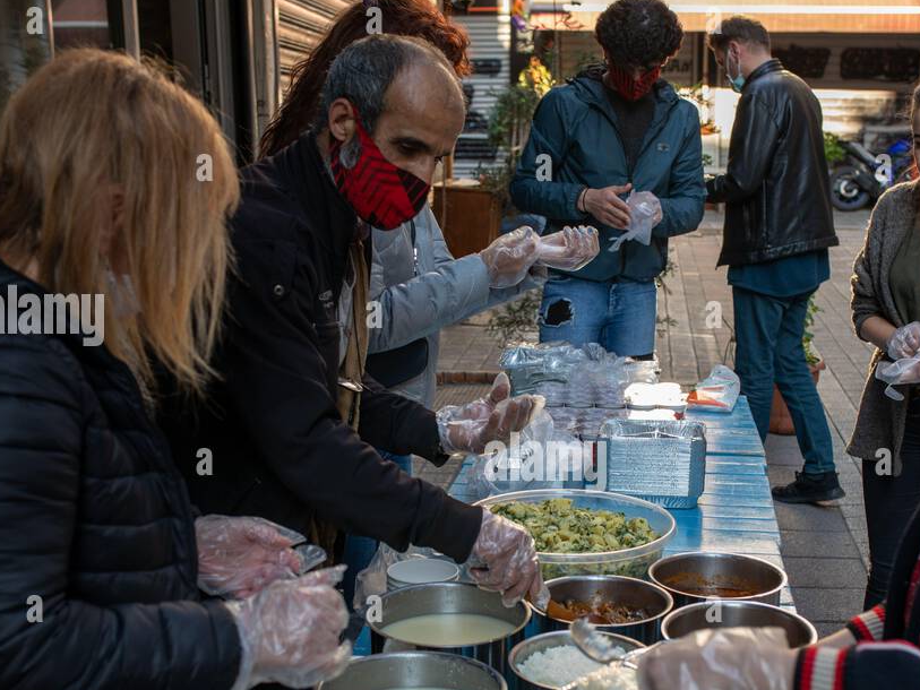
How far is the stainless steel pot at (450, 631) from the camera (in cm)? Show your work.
Endpoints: (365, 610), (524, 636)
Real span ≈ 34.2 cm
Span in pixels = √((524 - 365)² + (636 - 610)²) = 161 px
Focal length ≈ 1240 px
Distance = focal length × real span / span in pixels = 1240 × 34.2 / 161 = 263.4 cm
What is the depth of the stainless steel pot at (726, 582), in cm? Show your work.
Endpoints: (650, 579), (786, 576)
Real span ≈ 31.1 cm
Span in pixels = √((786 - 650)² + (579 - 576)²) = 136 px
Distance = focal length × real span / span in pixels = 1240 × 31.1 / 136 = 283.6 cm
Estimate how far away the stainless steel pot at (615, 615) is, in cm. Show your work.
Endpoints: (546, 587), (673, 605)
Real span ≈ 28.1 cm
Span in pixels = √((673 - 546)² + (605 - 587)²) = 128 px
Distance = focal length × real span / span in pixels = 1240 × 28.1 / 128 = 272.2 cm
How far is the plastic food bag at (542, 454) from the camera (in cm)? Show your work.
Endpoints: (467, 462), (599, 450)
Real span ≈ 39.0 cm
Span in pixels = √((599 - 467)² + (462 - 450)²) = 133 px
Distance = focal length × real span / span in pixels = 1240 × 39.0 / 133 = 363.6 cm
